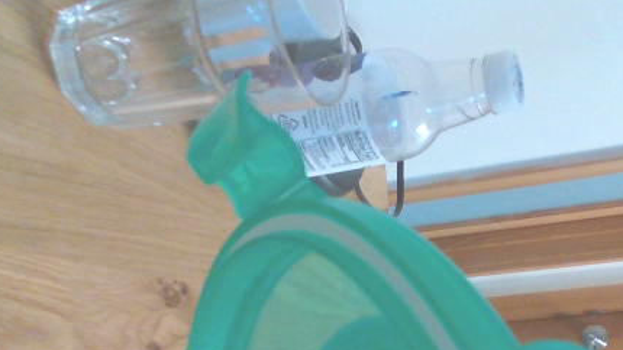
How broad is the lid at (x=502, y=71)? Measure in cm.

2.2 cm

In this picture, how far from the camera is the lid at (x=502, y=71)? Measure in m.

0.497 m

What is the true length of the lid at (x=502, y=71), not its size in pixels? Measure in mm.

33 mm

